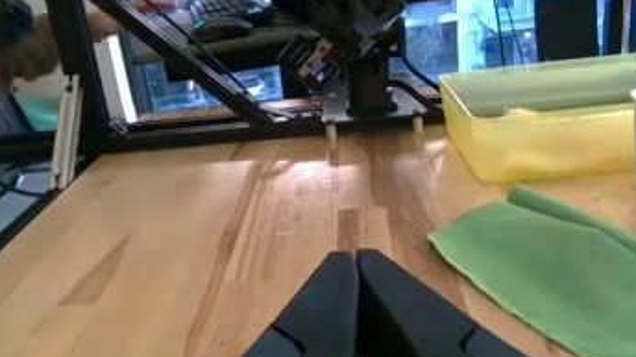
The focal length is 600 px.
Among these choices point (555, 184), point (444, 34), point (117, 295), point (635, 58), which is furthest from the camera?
point (444, 34)

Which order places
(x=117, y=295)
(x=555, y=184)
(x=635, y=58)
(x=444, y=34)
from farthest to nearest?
(x=444, y=34) → (x=635, y=58) → (x=555, y=184) → (x=117, y=295)

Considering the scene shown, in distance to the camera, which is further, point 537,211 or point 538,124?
point 538,124

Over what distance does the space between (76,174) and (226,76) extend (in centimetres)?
22.1

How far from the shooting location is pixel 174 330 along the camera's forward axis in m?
0.406

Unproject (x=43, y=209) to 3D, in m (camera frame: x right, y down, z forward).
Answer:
(-0.290, 0.033, 0.626)

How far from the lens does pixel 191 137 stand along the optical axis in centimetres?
76.7

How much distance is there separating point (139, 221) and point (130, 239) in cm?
3.8

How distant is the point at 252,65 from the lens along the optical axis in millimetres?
1115

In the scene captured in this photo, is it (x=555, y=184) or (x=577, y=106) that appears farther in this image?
(x=577, y=106)

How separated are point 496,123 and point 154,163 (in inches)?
15.73

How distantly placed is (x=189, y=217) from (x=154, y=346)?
19.1cm

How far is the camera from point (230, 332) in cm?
40.0

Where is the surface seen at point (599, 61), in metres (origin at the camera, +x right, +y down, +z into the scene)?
(0.337, -0.139, 0.719)

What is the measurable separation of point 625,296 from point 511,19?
3.365m

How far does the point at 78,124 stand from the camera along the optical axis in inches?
28.87

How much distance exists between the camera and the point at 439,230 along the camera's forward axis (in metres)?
0.487

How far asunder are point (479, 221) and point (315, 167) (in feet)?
0.712

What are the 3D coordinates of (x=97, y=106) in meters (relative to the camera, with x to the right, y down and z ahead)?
(-0.282, -0.092, 0.756)

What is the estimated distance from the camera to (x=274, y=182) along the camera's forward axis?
0.629m

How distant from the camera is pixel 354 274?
9.3 centimetres

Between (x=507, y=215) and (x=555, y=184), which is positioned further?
(x=555, y=184)

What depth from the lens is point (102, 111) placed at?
76.0 cm
